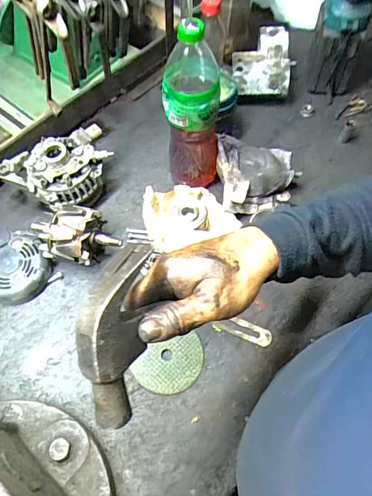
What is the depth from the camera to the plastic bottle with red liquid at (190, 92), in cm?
62.5
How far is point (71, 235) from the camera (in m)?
0.558
